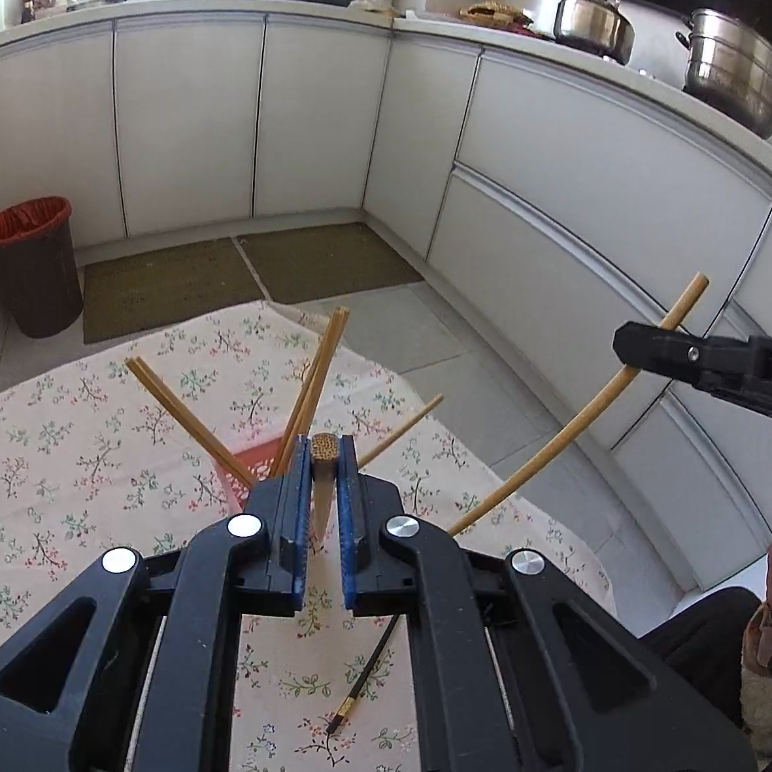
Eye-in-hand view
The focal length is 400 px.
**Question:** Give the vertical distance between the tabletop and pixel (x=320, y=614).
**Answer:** approx. 0.0 cm

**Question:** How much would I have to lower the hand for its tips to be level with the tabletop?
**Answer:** approx. 28.0 cm

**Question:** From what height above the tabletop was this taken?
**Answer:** approx. 39.5 cm

